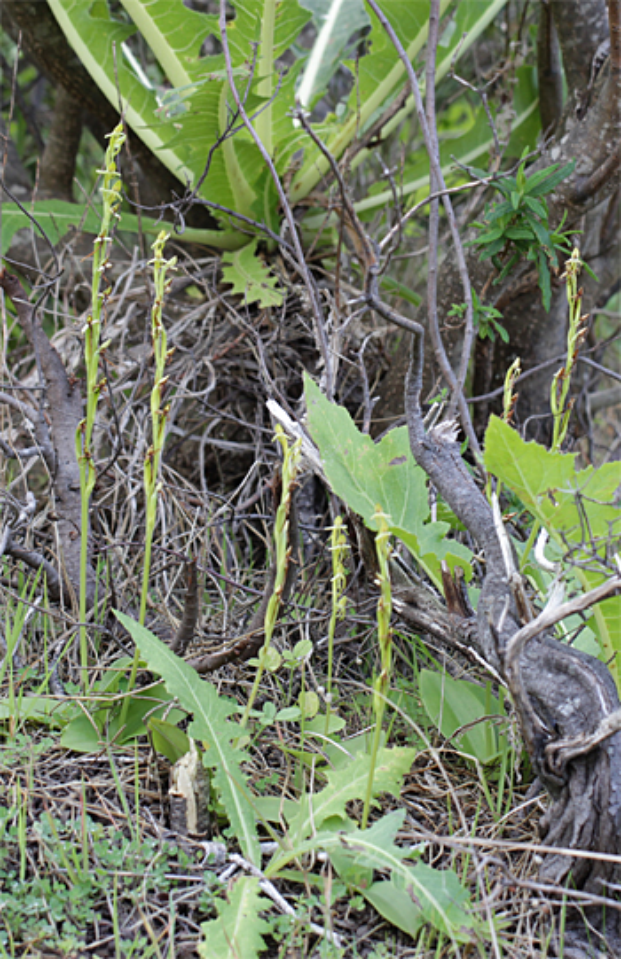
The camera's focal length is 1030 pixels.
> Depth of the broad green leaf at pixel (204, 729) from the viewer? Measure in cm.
66.8 cm.
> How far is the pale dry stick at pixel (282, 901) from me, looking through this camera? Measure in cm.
60.3 cm.
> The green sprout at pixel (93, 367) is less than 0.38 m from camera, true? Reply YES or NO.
NO.
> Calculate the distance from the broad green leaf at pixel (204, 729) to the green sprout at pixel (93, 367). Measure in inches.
10.3 in.
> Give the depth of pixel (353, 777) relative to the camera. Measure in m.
0.665 m.
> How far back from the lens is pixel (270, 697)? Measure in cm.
82.4 cm.
